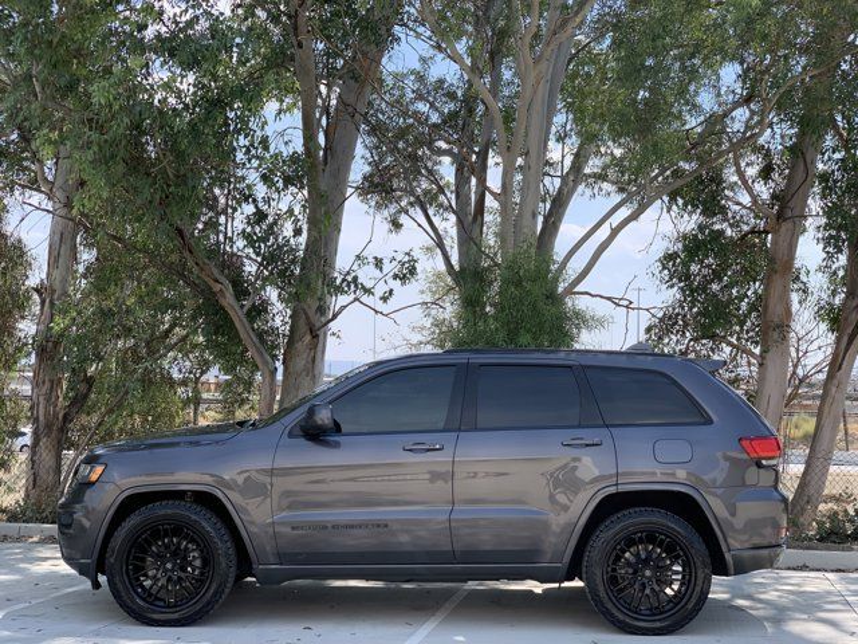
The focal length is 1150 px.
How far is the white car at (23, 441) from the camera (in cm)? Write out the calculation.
Endpoints: (24, 427), (20, 453)
True size ≈ 36.0 cm
Apparent size = √((24 - 20)² + (453 - 427)²) = 26 px
Depth = focal length · true size / apparent size = 1150 · 36.0 / 26 = 1592.3 cm
